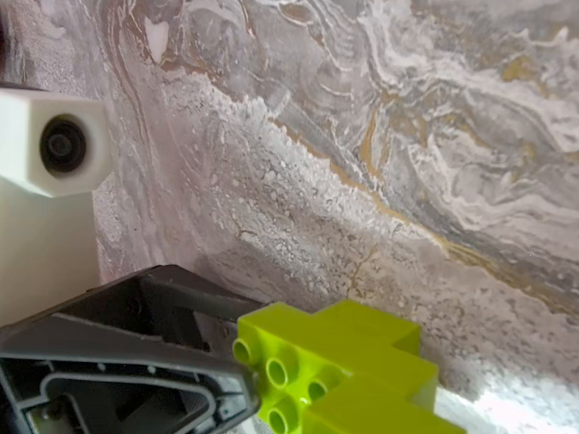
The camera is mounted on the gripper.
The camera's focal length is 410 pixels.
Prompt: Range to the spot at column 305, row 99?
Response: Somewhere near 155 millimeters.

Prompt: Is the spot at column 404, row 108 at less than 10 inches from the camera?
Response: Yes.

